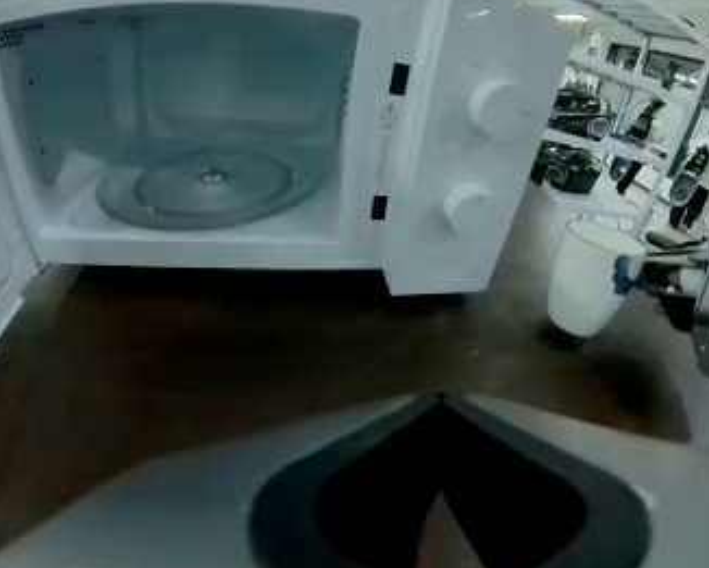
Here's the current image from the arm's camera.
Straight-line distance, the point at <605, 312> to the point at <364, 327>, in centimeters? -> 21.4
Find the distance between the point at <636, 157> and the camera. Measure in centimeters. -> 139.9
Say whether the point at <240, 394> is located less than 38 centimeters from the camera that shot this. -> yes
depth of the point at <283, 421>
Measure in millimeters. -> 204
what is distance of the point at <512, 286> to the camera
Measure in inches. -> 12.7
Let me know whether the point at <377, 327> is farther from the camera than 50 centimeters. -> no
